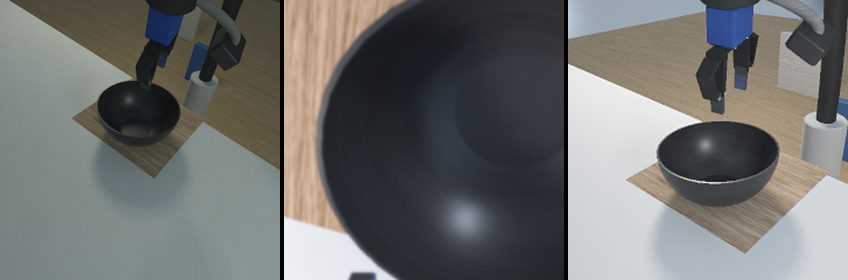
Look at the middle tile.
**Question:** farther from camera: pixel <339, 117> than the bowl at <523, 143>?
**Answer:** No

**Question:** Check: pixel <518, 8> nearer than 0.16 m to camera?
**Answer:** No

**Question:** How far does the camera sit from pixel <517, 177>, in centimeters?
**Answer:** 28.2 cm

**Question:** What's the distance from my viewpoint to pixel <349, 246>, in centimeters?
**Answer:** 35.8 cm

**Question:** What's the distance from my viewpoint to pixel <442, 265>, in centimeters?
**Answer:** 26.3 cm

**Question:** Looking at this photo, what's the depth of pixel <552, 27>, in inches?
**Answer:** 8.8 in

